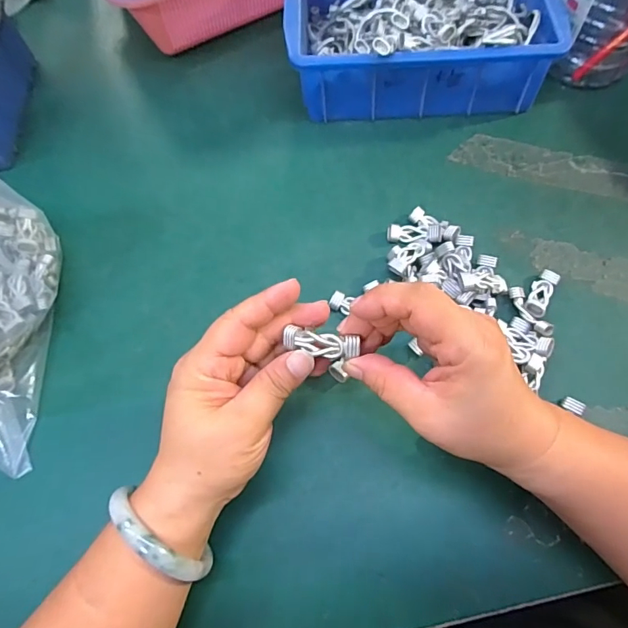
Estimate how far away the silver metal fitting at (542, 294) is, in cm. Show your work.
Endpoints: (552, 271), (532, 316)
Actual size ≈ 3.9 cm
Size in pixels = √((552 − 532)² + (316 − 271)²) = 49 px
Focal length ≈ 440 px
Depth = focal length × actual size ÷ size in pixels = 440 × 3.9 ÷ 49 = 35.0 cm
